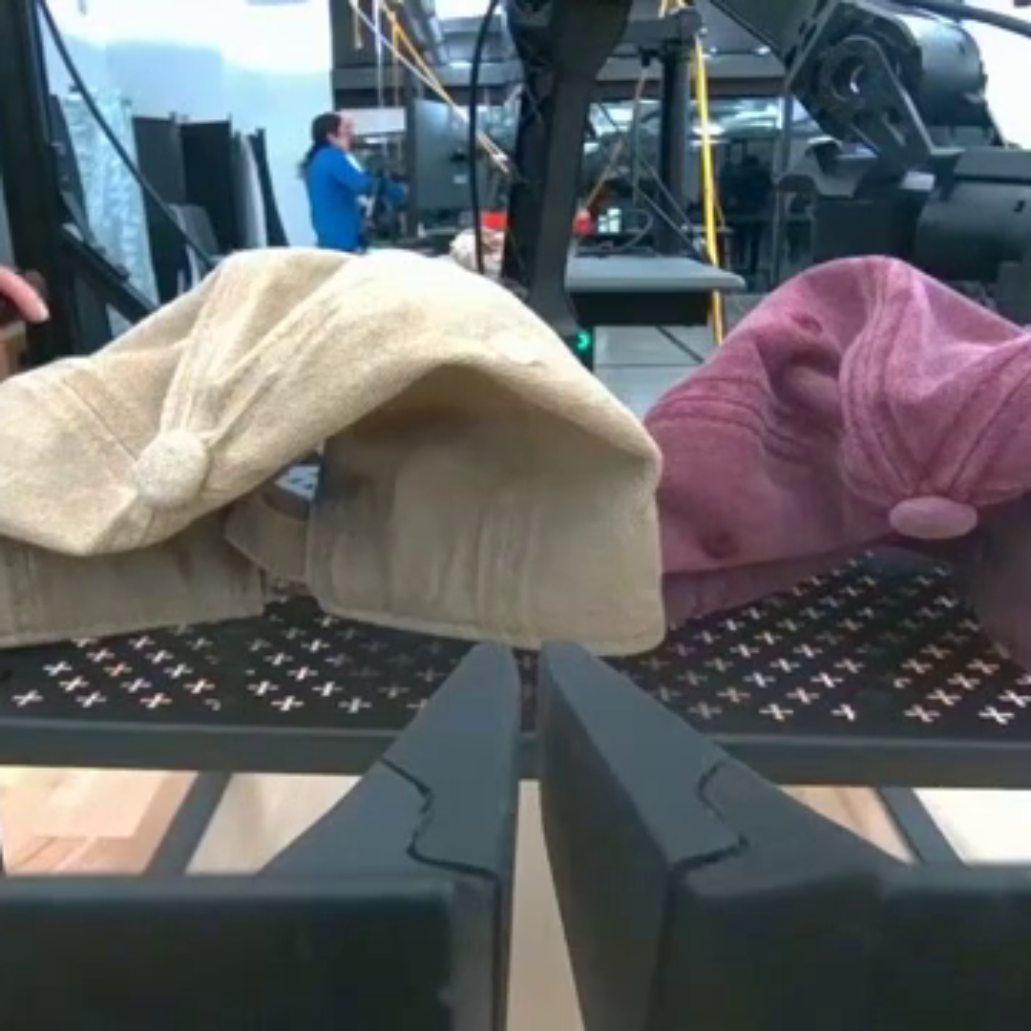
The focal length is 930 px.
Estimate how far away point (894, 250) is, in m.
0.45
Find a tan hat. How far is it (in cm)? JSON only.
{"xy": [84, 514], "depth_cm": 21.2}
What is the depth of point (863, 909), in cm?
4.3
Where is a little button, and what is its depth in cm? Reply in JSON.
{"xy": [929, 516], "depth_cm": 20.1}
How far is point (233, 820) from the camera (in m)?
0.40
